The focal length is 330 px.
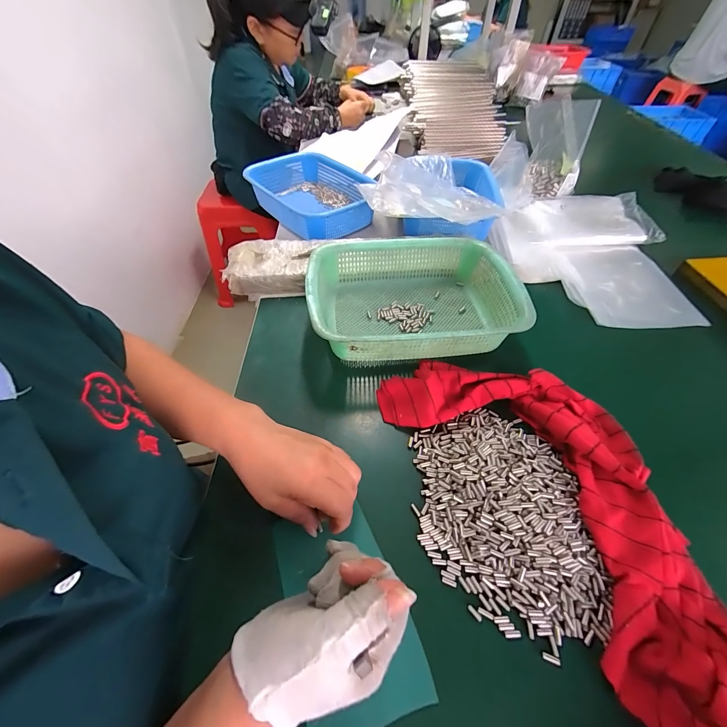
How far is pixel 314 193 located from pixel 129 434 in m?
0.725

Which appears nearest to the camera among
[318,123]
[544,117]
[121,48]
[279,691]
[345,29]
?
[279,691]

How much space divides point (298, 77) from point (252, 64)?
345 millimetres

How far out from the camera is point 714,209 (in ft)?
2.441

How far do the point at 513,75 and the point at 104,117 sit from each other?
62.90 inches

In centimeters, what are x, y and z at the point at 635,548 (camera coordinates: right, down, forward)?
(24.2, 16.5, 29.1)

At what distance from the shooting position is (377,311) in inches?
20.74

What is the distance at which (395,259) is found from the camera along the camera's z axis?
544 mm

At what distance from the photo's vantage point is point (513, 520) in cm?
31.6

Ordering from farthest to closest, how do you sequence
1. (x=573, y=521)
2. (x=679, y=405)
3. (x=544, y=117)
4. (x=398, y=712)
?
(x=544, y=117), (x=679, y=405), (x=573, y=521), (x=398, y=712)

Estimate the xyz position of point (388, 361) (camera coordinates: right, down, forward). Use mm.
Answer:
(36, -3, 472)

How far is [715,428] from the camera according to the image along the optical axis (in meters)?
0.536

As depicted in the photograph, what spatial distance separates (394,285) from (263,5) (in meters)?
0.878

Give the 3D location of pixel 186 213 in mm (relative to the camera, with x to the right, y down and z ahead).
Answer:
(-833, -708, 1535)

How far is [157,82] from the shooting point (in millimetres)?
1218

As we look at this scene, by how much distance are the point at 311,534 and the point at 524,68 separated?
165.4 cm

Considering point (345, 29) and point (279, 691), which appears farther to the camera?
point (345, 29)

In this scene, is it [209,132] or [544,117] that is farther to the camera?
[209,132]

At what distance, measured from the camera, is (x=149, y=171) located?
1.441 meters

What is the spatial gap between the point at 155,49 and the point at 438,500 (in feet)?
5.532

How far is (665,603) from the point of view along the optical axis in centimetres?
27.2

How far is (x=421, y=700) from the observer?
0.826 ft

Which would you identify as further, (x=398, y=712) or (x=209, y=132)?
(x=209, y=132)
